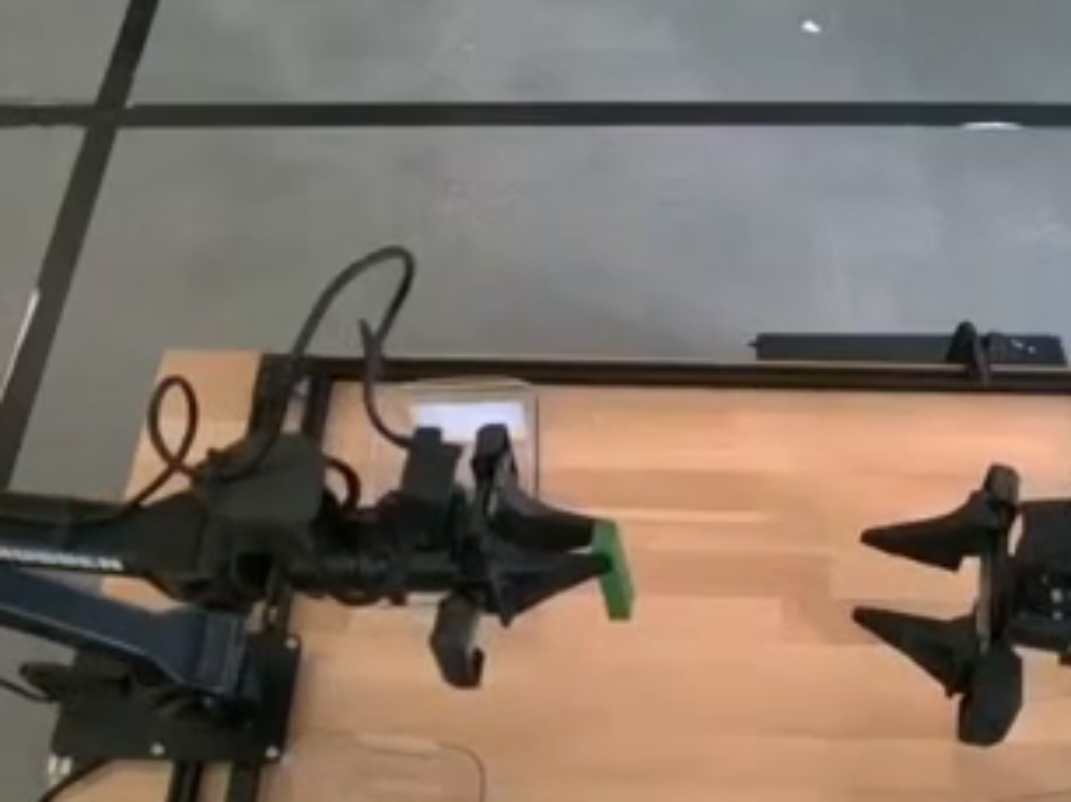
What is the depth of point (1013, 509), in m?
0.721
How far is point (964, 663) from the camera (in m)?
0.655
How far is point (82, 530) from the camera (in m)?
0.698
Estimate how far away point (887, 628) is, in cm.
68.8
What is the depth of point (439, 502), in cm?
64.7
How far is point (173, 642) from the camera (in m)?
0.896
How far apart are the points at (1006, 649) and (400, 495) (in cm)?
36.2
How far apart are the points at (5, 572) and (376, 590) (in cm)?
30.8
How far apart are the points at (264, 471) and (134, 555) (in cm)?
13.3
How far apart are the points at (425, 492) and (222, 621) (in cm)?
38.0
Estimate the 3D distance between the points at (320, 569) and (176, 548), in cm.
9.2
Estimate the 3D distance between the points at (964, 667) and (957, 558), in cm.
10.9
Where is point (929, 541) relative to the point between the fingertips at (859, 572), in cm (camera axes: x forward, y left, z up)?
1.6, -4.8, 2.0
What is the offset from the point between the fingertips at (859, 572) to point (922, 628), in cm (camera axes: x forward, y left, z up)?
-3.6, -3.3, -3.3
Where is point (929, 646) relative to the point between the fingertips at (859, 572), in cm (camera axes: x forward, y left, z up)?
-2.5, -4.0, -4.5
